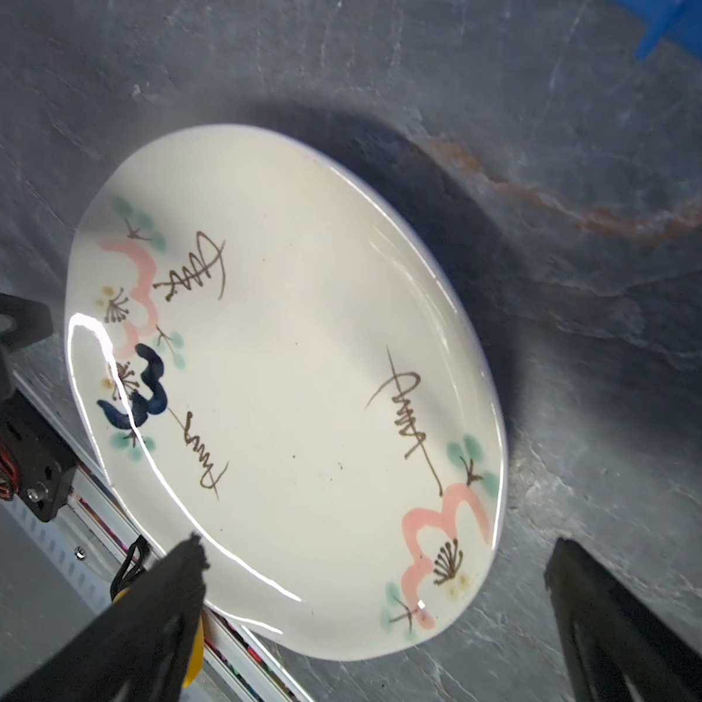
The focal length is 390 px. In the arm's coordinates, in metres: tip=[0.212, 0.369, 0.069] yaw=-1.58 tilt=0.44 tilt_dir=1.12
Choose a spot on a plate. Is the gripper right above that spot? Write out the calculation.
Plate: at (282, 376)
Going straight down, the gripper lands at: (426, 456)
Offset right in the picture ≈ -0.060 m
Offset up in the picture ≈ 0.017 m
Picture right, in the arm's axes = (cos(yaw), sin(yaw)) = (cos(-1.58), sin(-1.58)) = (-0.009, -1.000)
Picture up, in the arm's axes = (-sin(yaw), cos(yaw)) = (1.000, -0.009)
Move = offset right · picture right + offset up · picture up = -0.060 · (-0.009, -1.000) + 0.017 · (1.000, -0.009) = (0.018, 0.060) m
Goal = tip + move = (0.212, 0.369) + (0.018, 0.060) = (0.230, 0.429) m
Distance to move = √(0.018² + 0.060²) = 0.063 m
Lined up (within 0.02 m)? 0.063 ≥ 0.02, so no
